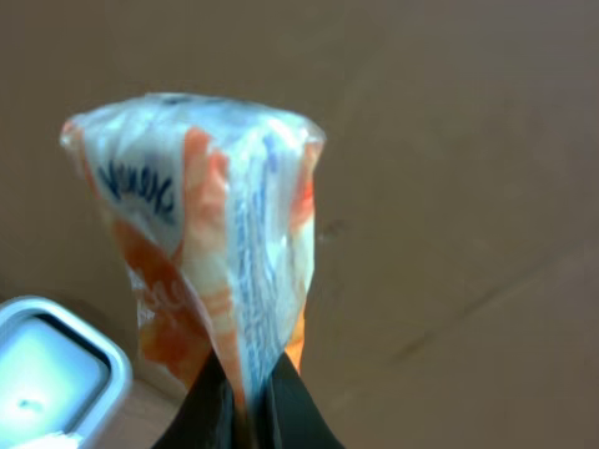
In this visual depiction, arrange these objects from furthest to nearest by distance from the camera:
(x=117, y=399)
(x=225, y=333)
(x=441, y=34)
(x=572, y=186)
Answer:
(x=117, y=399) → (x=572, y=186) → (x=441, y=34) → (x=225, y=333)

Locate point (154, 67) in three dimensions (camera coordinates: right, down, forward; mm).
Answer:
(-72, -78, 194)

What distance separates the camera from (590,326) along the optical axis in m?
0.238

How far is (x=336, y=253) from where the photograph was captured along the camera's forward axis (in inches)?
9.38

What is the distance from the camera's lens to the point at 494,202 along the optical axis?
8.12 inches

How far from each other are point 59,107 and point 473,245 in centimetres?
23.9

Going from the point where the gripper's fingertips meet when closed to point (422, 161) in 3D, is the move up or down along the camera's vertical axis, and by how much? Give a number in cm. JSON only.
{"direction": "up", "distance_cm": 6.5}

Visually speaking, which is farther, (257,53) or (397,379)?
(397,379)

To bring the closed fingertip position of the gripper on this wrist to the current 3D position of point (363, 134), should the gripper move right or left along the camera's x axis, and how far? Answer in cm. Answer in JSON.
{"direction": "right", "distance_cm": 4.0}

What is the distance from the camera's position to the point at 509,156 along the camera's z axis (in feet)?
0.634

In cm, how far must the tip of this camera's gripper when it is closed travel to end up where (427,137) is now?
14.2

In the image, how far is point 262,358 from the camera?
0.076 metres

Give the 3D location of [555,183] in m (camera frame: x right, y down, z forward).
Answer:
(0.117, -0.019, 0.197)

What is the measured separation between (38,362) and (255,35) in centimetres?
21.8

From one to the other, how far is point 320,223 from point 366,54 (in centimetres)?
9.1

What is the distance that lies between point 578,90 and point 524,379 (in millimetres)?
180

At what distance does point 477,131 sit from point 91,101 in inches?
7.68

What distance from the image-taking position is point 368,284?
246mm

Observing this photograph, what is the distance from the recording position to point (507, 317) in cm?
24.3

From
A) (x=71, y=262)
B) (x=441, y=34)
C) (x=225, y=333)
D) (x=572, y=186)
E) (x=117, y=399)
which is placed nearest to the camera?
(x=225, y=333)

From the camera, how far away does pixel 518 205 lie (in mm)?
205

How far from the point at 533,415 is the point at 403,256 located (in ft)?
0.511

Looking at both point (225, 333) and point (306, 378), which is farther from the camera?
point (306, 378)

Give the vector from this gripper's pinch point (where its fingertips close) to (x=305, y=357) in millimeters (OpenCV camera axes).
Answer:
(13, 60, 196)

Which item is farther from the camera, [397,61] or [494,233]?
[494,233]

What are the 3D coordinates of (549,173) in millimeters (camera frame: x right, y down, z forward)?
(113, -23, 195)

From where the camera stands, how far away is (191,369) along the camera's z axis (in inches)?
3.55
